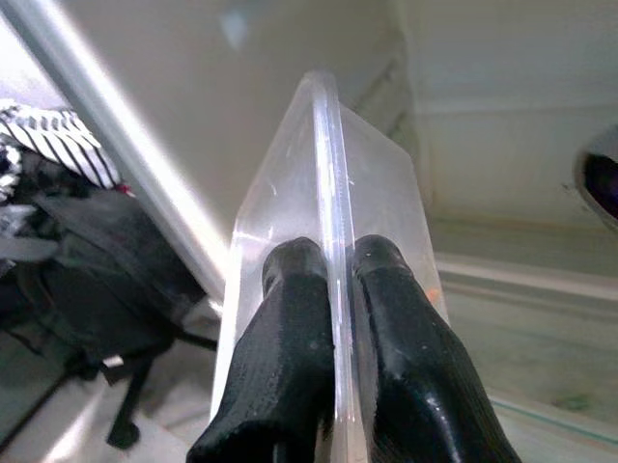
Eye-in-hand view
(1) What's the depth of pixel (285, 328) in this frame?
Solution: 2.4 inches
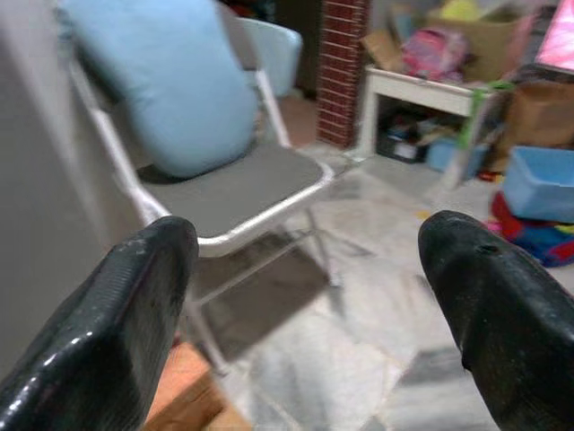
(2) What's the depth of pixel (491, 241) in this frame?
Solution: 3.0 inches
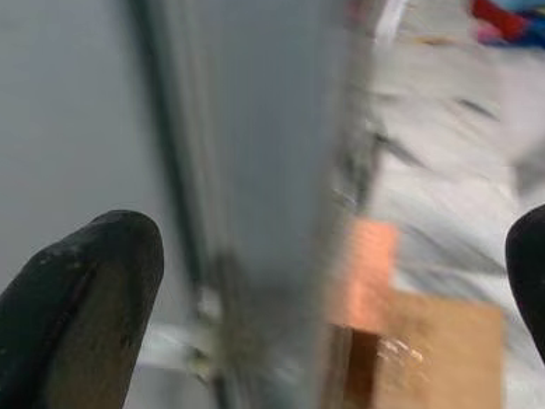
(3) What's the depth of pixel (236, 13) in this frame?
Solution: 4.8 inches
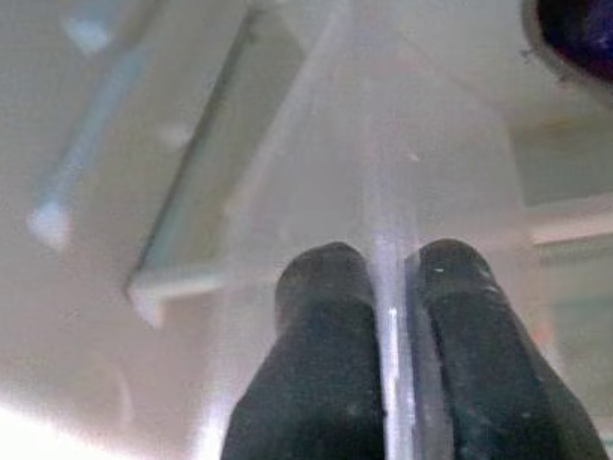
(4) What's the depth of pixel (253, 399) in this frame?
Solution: 2.4 inches
